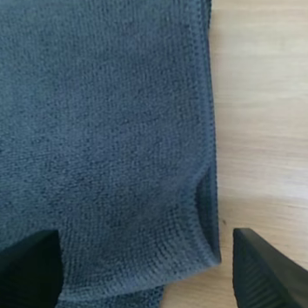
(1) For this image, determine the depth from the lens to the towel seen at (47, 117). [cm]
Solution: 15.9
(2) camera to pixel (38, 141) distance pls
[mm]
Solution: 158
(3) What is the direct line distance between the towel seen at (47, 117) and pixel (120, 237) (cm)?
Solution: 6.5
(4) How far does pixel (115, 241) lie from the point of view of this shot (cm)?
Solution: 13.8
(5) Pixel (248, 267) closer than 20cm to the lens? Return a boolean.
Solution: True
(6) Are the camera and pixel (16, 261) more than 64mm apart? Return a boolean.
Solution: True
